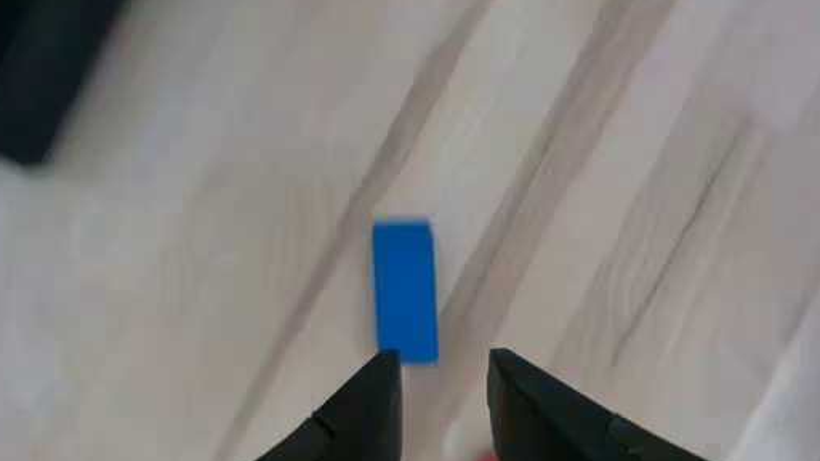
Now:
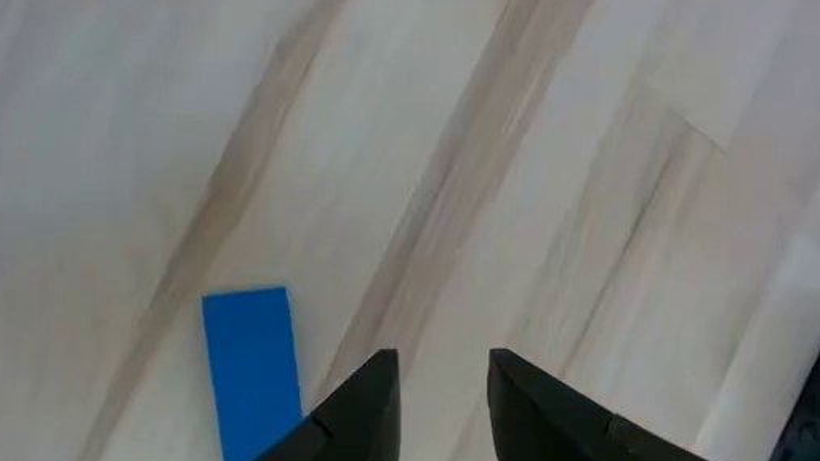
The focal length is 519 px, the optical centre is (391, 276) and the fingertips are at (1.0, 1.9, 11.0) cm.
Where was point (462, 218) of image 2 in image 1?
[556, 186]
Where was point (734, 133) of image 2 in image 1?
[797, 121]
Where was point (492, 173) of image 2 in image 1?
[581, 153]
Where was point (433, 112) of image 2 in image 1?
[537, 103]
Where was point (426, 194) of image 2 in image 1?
[530, 165]
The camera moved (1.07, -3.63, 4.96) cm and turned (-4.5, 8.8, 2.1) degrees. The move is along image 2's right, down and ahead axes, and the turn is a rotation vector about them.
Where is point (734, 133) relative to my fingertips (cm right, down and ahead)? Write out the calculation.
Same point in image 1: (797, 121)
Lens distortion: small
With the camera's turn undone = (797, 121) rotated by (4.5, -8.8, -2.1) degrees = (684, 81)
Shift in y = 81 - 133 = -52 px
Pixels from centre = 81 - 276 = -195 px
Depth = (focal length * move down - pixels from centre * move ahead) / shift = (519 * (-3.63) - (-195) * 4.96) / (-52) = (-1883.97 - (-967.2)) / (-52) = -916.77 / (-52) = 17.6 cm
Right of the camera ~ 11.8 cm
Down from the camera ~ -4.9 cm
From the fingertips = (right, down, depth) - fingertips = (11.8, -4.9, 17.6) - (1.0, 1.9, 11.0) = (10.8, -6.8, 6.6) cm
Would closing now pinch that exact spot? no
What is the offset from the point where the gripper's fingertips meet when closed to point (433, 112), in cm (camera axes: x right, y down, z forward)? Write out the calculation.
Same point in image 1: (537, 103)
Lens distortion: small
With the camera's turn undone = (537, 103) rotated by (4.5, -8.8, -2.1) degrees = (450, 59)
Shift in y = 59 - 112 = -53 px
Pixels from centre = 59 - 276 = -217 px
Depth = (focal length * move down - pixels from centre * move ahead) / shift = (519 * (-3.63) - (-217) * 4.96) / (-53) = (-1883.97 - (-1076.32)) / (-53) = -807.65 / (-53) = 15.2 cm
Right of the camera = (x - centre x) * depth / focal length = (433 - 391) * 15.2 / 519 = 1.2 cm
Down from the camera = (y - centre y) * depth / focal length = (112 - 276) * 15.2 / 519 = -4.8 cm
From the fingertips = (right, down, depth) - fingertips = (1.2, -4.8, 15.2) - (1.0, 1.9, 11.0) = (0.2, -6.7, 4.2) cm
Would closing now pinch that exact spot? no
